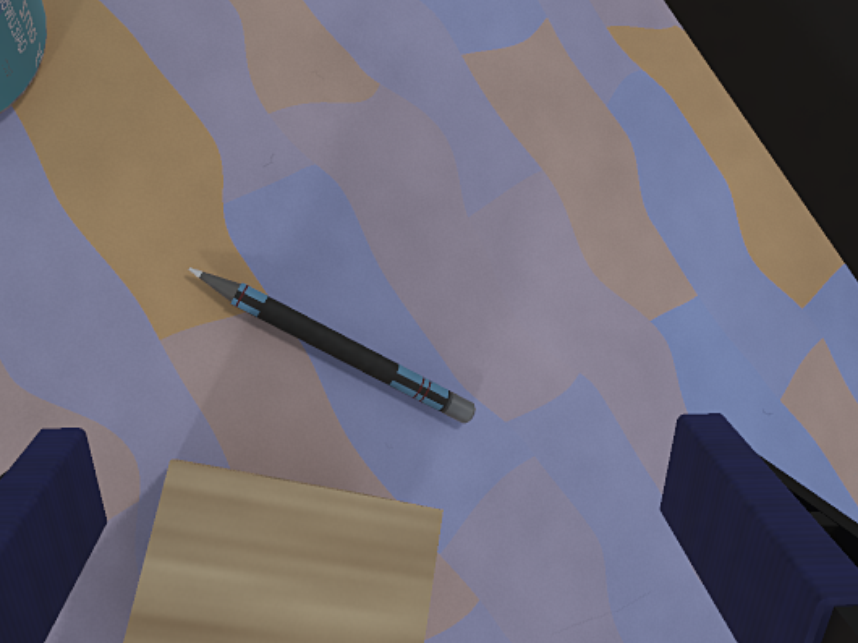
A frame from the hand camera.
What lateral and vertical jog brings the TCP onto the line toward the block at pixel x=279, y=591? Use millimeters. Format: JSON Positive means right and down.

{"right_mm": -19, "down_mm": 26}

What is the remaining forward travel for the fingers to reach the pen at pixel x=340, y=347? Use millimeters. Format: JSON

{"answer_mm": 85}

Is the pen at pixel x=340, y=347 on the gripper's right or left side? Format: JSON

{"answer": "left"}

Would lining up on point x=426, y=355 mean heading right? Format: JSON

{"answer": true}

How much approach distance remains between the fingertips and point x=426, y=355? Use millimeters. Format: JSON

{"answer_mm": 97}

